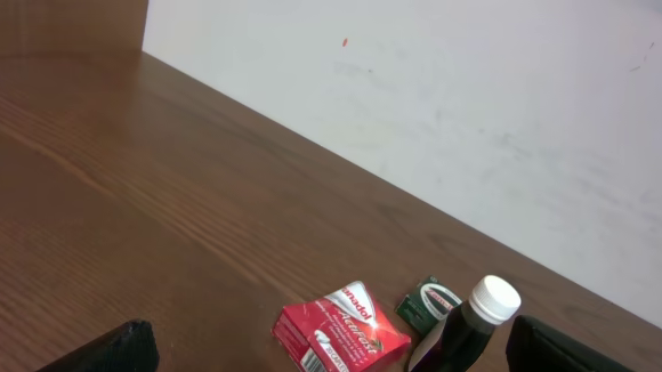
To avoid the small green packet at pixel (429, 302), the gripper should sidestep left.
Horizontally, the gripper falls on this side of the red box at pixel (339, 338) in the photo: left
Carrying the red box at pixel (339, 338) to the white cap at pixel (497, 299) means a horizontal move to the right in the frame.
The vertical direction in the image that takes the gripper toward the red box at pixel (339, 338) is down.
